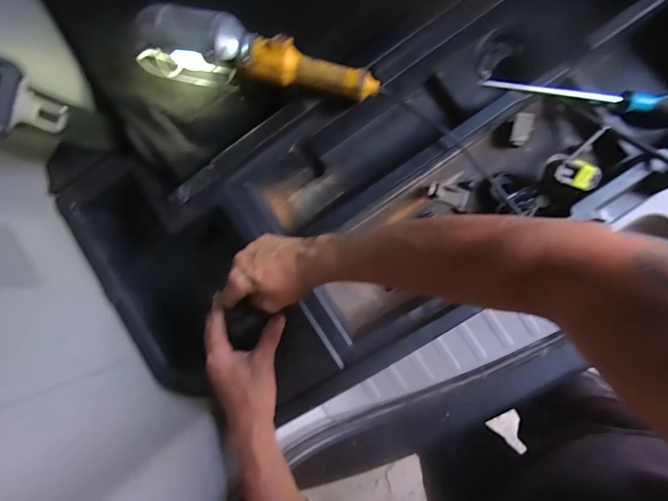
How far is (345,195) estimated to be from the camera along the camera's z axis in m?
0.57

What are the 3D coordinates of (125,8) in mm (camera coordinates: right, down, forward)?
(-348, -405, 647)

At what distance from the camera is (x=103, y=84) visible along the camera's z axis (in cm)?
53.1

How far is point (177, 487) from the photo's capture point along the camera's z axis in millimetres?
359

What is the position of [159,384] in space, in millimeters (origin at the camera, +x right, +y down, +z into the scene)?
(-240, 186, 512)

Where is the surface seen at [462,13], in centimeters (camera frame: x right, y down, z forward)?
(17.9, -32.9, 51.5)

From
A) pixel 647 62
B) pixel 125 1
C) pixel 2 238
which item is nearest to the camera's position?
pixel 2 238

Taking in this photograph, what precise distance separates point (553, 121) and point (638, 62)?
130 mm

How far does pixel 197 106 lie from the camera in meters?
0.51

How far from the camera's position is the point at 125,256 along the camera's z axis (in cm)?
54.0

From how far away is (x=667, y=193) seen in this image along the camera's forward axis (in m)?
0.49

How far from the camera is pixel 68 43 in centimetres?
56.0

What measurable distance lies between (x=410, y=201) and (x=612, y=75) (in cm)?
33.7

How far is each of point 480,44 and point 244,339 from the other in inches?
20.41

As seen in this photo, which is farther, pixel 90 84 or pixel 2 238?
pixel 90 84

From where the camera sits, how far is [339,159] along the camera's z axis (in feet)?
1.85

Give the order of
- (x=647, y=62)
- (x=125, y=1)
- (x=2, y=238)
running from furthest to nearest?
(x=125, y=1), (x=647, y=62), (x=2, y=238)

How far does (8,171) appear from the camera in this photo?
500 mm

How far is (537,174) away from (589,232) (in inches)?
12.62

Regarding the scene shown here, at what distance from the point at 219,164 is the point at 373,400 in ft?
1.30

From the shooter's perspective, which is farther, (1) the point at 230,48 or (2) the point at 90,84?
(2) the point at 90,84

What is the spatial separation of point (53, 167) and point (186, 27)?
283 mm

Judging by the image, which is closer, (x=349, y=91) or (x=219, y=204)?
(x=349, y=91)
